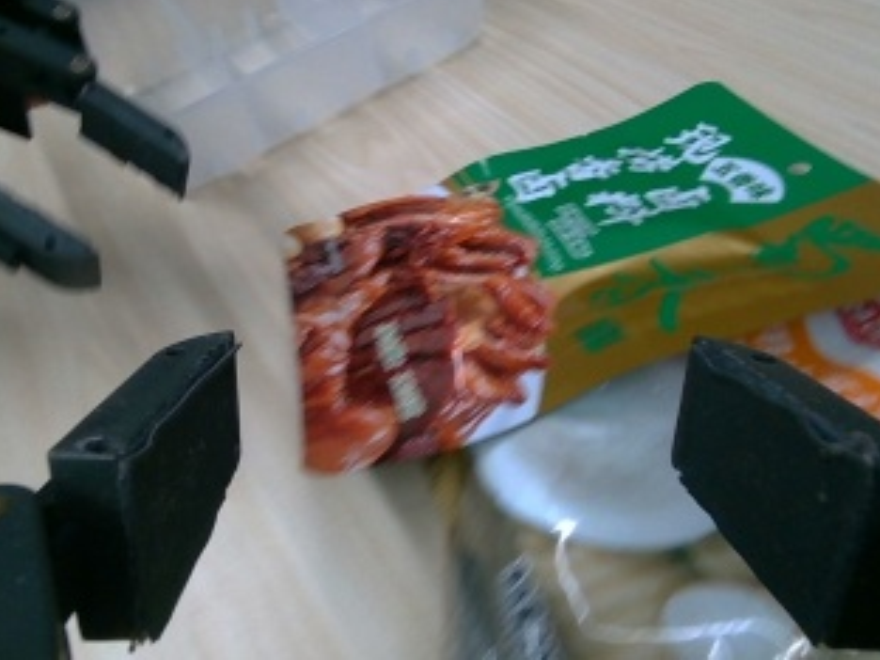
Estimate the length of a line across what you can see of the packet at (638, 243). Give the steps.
Real size ≈ 22.4 cm
Endpoints: (303, 364), (850, 168)
Size in the image = √((850 − 303)² + (364 − 168)²) = 581 px
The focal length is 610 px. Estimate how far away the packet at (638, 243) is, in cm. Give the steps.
Distance = focal length × real size ÷ size in the image = 610 × 22.4 ÷ 581 = 23.5 cm
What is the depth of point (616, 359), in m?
0.19
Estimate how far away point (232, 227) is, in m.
0.31
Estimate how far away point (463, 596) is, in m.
0.17
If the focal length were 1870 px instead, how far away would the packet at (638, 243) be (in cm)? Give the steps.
Distance = focal length × real size ÷ size in the image = 1870 × 22.4 ÷ 581 = 72.1 cm
